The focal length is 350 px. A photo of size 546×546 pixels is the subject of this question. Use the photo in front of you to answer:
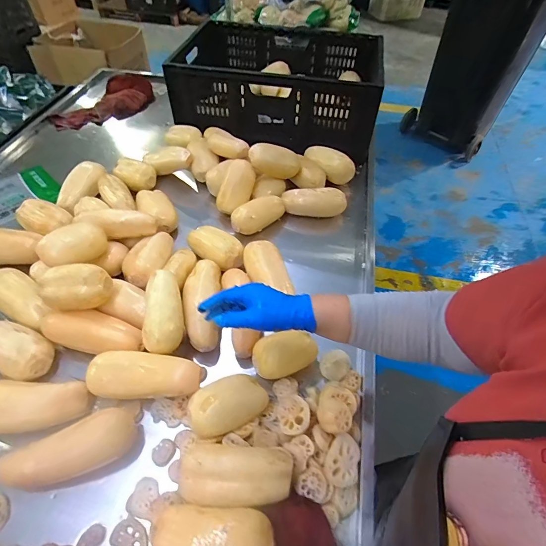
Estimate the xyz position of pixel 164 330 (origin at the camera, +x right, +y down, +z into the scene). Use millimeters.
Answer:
(-184, 97, 588)

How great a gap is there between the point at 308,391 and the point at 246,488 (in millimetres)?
195

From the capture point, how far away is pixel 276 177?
3.035 ft

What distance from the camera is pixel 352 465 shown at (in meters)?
0.526

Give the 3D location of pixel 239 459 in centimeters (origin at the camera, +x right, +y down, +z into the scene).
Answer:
(-4.6, 25.2, 46.8)

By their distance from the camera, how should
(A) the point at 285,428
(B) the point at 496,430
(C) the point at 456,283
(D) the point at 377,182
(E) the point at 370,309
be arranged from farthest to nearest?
(D) the point at 377,182 → (C) the point at 456,283 → (A) the point at 285,428 → (E) the point at 370,309 → (B) the point at 496,430

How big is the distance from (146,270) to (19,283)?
0.246 metres

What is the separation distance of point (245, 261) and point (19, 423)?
18.56 inches

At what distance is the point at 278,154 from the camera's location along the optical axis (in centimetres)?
88.3

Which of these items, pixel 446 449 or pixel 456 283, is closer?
pixel 446 449

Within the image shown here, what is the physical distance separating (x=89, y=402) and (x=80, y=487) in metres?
0.123

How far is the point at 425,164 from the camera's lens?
238.8 centimetres

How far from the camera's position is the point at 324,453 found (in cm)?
53.7

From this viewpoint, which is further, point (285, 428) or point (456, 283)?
point (456, 283)

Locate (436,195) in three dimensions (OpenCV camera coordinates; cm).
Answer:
(106.0, -50.2, 223.7)

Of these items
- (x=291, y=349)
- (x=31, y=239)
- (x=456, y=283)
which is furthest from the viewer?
(x=456, y=283)

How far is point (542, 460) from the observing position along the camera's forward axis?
0.207m

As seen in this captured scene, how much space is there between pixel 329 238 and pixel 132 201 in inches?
20.35

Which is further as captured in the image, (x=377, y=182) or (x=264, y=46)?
(x=377, y=182)

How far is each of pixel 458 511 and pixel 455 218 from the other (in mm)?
2254

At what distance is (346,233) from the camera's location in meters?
0.938

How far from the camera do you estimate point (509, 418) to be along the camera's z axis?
0.773ft

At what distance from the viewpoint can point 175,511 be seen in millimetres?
455
